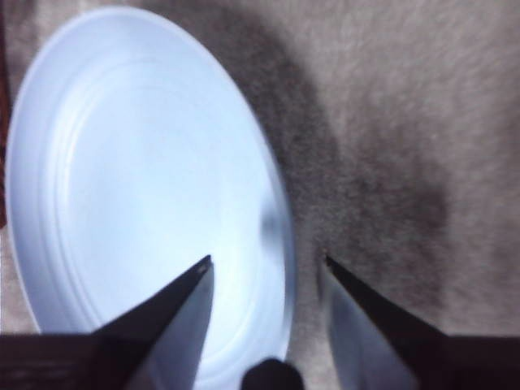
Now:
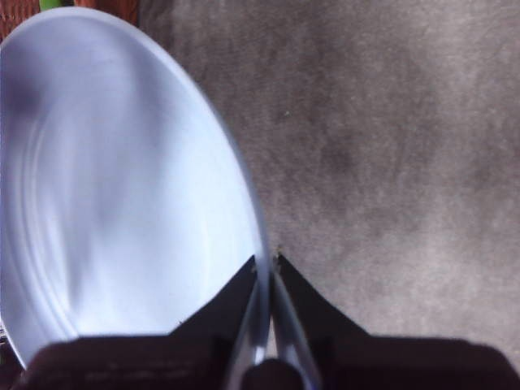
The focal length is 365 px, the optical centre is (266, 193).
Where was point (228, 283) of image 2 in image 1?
on the gripper
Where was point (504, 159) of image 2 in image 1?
[378, 227]
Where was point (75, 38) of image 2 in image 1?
out of view
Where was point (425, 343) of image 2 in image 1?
on the gripper
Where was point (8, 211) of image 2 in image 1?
out of view
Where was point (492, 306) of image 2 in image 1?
out of view
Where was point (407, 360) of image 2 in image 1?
on the gripper
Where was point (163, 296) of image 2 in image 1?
out of view
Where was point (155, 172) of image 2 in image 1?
out of view
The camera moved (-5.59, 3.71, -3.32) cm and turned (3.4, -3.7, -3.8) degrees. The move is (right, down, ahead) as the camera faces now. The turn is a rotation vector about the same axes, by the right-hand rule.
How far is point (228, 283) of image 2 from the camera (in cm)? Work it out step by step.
Match in image 1: it moves with the camera, so can't triangulate
Depth ≈ 10.6 cm
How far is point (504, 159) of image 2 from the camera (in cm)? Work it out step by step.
Match in image 1: (378, 227)
Lens distortion: small
Corrected for the turn = (378, 227) rotated by (-3.4, 3.7, 3.8) degrees = (402, 258)
Parallax in x = 402 − 504 = -102 px
Pixels from centre = 402 − 266 = 136 px
Depth = (focal length × move right − pixels from centre × move ahead) / parallax = (365 × (-5.59) − 136 × (-3.32)) / (-102) = (-2040.35 − (-451.52)) / (-102) = -1588.83 / (-102) = 15.6 cm
